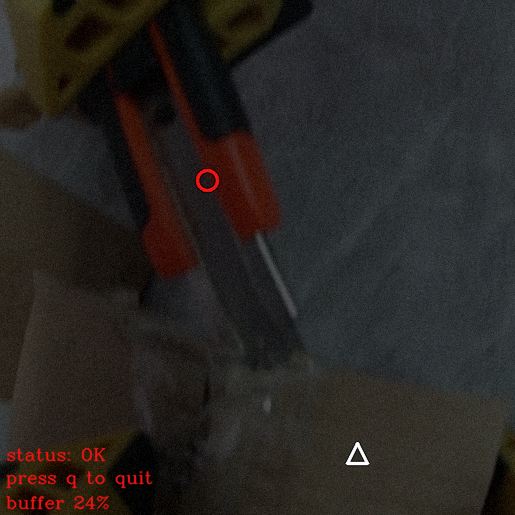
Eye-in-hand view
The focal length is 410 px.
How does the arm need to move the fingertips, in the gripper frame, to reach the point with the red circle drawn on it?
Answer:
Left by 23 millimeters, up by 60 millimeters and forward by 20 millimeters
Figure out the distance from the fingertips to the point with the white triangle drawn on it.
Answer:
~24 millimeters
